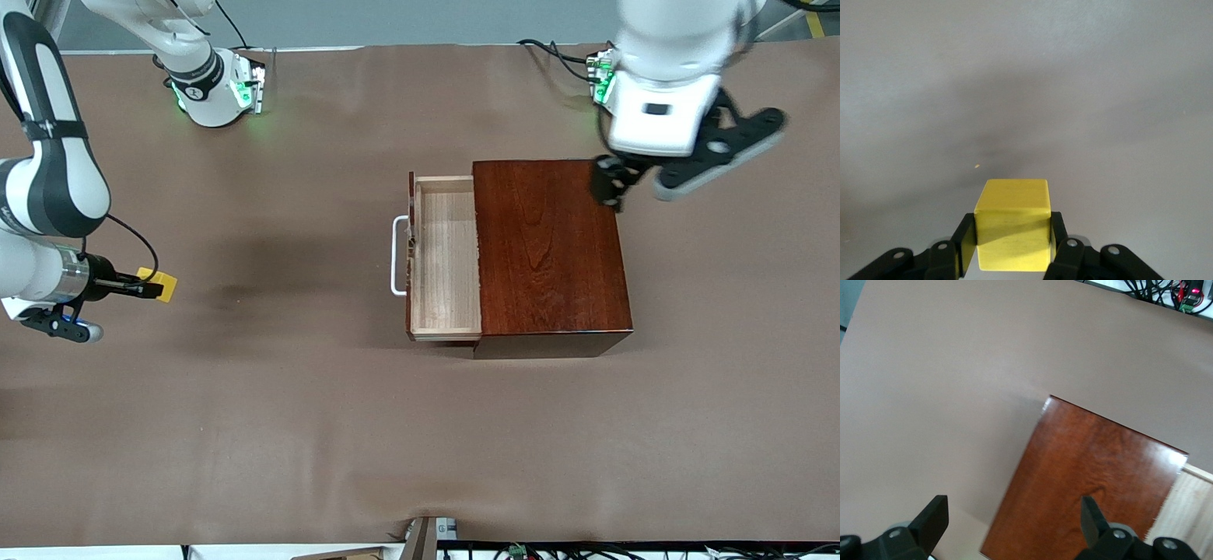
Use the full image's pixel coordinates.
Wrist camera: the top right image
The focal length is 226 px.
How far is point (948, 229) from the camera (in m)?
0.411
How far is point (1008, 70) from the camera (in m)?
0.303
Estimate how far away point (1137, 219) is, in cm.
38.4
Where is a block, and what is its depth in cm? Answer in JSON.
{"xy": [1013, 224], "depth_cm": 14.3}
